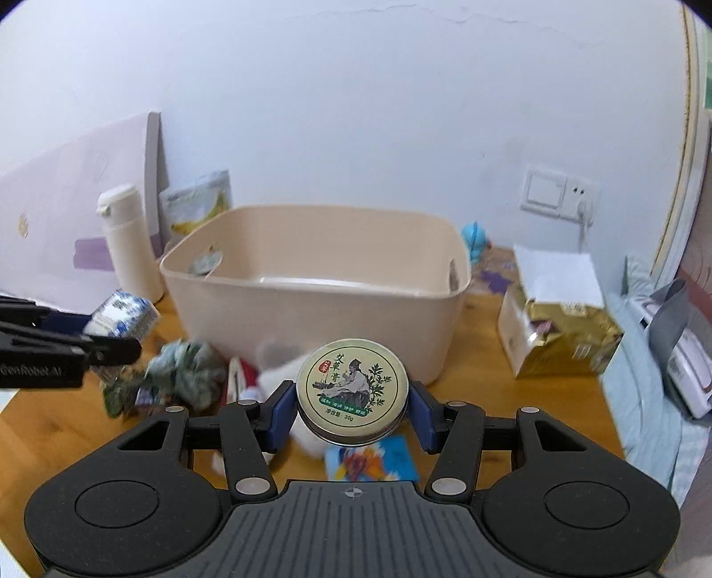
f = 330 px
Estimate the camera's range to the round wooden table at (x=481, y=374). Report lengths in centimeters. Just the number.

34.0

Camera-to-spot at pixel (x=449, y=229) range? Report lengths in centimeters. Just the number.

37.7

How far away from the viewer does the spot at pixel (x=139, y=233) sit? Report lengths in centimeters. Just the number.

38.1

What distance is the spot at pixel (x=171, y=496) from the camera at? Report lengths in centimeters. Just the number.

4.9

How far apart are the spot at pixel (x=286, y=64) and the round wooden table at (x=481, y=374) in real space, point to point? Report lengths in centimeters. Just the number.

62.1

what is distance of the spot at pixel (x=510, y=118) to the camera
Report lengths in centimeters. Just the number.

48.2

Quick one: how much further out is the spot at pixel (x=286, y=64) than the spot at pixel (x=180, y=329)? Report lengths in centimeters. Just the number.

9.8

